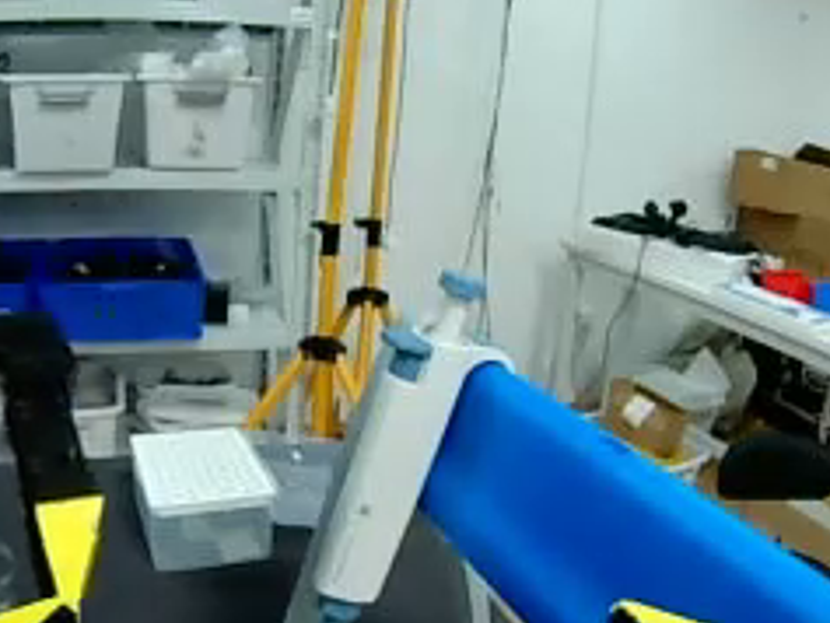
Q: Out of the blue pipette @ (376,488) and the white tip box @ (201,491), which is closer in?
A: blue pipette
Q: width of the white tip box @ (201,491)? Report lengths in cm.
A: 11.0
